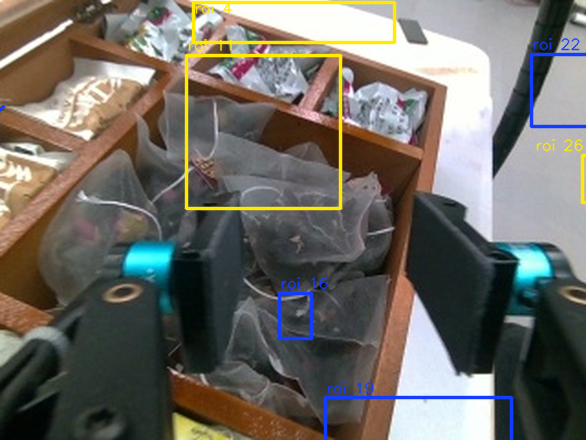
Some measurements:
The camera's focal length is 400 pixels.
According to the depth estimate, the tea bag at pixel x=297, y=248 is 14.6 cm from the camera.
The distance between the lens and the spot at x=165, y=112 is 17.0 cm.
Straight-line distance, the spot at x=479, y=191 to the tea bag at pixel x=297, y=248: 15.8 cm.
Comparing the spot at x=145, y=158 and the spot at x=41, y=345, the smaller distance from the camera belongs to the spot at x=41, y=345.
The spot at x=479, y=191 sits 25.0 cm from the camera.
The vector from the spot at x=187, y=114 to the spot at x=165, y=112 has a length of 1.0 cm.
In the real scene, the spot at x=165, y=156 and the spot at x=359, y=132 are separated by 8.6 cm, point to point.
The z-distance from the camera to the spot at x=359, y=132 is 18.3 cm.
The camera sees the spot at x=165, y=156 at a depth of 15.8 cm.
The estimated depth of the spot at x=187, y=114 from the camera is 16.8 cm.
